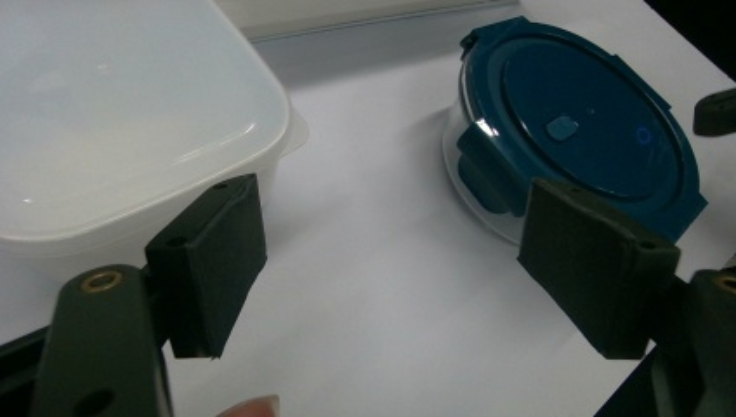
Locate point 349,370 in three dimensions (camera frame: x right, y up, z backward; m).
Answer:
(-0.009, -0.075, -0.174)

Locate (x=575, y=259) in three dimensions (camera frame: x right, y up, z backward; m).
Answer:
(0.049, -0.012, -0.089)

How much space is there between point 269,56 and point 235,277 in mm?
204

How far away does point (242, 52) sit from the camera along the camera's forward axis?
16.3cm

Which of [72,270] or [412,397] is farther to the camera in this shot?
[412,397]

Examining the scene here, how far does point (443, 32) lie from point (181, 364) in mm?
311

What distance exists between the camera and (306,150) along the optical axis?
22.5 cm

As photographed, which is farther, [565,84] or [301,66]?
[301,66]

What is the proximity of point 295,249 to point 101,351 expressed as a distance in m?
0.141

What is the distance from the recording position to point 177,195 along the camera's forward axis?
0.409 feet

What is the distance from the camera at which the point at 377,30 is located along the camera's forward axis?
29.9 cm

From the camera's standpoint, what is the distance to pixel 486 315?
21.0 cm

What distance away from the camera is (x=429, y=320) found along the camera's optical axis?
0.650ft

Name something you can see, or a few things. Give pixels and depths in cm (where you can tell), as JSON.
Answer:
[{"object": "round container", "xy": [578, 131], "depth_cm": 19.9}, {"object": "white rectangular container", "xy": [122, 113]}]

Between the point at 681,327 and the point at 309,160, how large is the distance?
0.610 ft

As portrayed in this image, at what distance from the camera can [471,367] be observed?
0.633ft

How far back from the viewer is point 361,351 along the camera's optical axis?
0.180 m

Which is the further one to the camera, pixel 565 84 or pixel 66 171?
pixel 565 84
